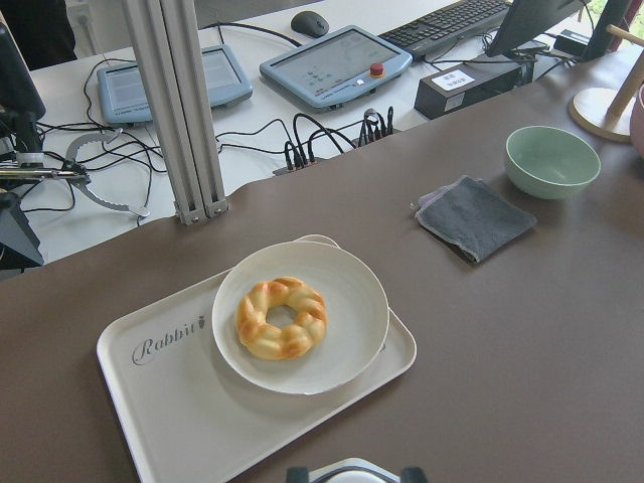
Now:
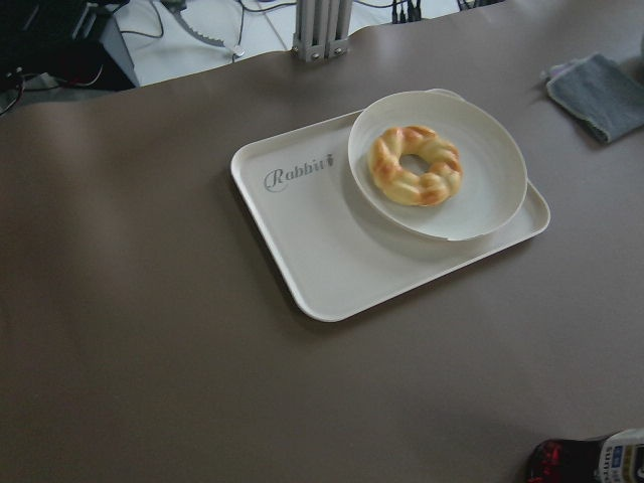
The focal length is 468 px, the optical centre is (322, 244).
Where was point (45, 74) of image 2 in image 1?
out of view
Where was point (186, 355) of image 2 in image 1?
out of view
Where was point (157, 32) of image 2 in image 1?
[68, 205]
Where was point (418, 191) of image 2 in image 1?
[279, 346]
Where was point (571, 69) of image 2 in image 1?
[440, 196]
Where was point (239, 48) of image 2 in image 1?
[145, 210]
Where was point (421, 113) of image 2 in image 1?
[290, 262]
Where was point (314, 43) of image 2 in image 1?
[192, 209]
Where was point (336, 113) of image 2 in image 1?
[212, 271]
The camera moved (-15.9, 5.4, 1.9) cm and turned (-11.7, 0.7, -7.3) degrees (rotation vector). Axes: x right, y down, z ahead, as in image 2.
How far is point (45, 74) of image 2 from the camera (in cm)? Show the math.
Same point in image 1: out of view, so can't triangulate
Depth: about 63.7 cm
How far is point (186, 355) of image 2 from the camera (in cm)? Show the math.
Same point in image 1: out of view, so can't triangulate
Depth: about 41.8 cm
